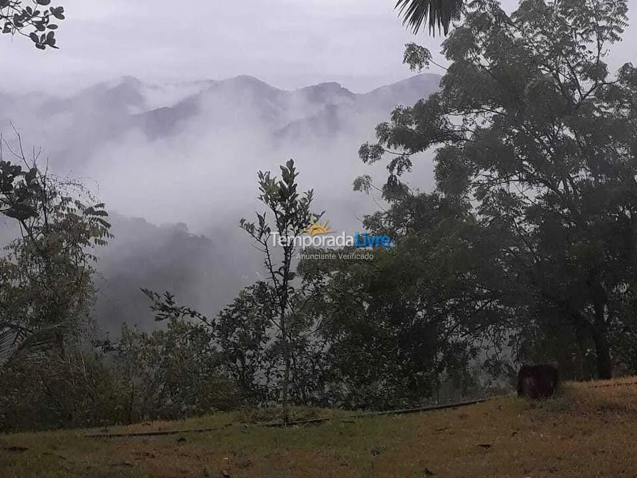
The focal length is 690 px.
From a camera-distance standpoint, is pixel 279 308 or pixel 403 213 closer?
pixel 279 308

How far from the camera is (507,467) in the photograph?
577 centimetres

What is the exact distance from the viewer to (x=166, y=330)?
11244 mm

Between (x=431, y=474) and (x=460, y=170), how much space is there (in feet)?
36.1

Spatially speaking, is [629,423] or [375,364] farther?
[375,364]

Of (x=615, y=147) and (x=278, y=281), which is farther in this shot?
(x=615, y=147)

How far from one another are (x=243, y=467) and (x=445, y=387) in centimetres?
1602

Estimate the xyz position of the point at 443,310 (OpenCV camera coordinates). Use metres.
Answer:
(2.94, 1.68, 16.25)

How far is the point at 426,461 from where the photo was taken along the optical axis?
6.13m

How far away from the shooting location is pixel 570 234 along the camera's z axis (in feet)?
50.7

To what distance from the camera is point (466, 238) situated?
1485cm

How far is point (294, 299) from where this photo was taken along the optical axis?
370 inches

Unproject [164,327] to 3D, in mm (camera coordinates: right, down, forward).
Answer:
(-2645, 1527, 12030)

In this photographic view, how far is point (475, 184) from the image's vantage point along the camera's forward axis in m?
16.4

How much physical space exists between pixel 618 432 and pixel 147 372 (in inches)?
273

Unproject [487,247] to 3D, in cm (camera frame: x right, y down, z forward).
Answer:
(366, 18, 1498)

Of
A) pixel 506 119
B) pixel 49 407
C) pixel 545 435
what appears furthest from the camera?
pixel 506 119

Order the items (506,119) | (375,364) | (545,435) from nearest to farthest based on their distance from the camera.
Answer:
(545,435)
(375,364)
(506,119)

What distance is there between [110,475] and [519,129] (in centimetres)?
1280

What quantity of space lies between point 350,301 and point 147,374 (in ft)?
11.2

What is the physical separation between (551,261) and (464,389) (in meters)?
4.77

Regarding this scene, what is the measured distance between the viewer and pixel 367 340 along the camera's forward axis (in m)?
13.8

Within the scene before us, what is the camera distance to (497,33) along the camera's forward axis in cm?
1610
